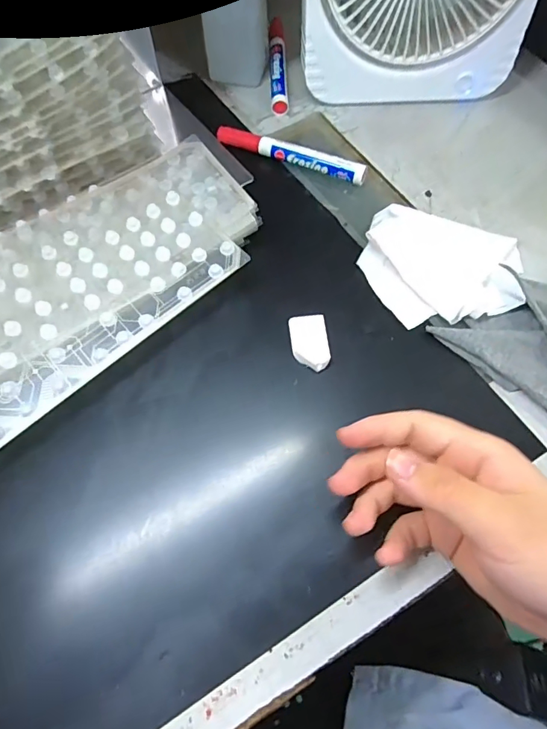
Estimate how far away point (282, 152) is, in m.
0.404
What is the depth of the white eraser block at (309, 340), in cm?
33.2
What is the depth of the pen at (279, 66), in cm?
46.9
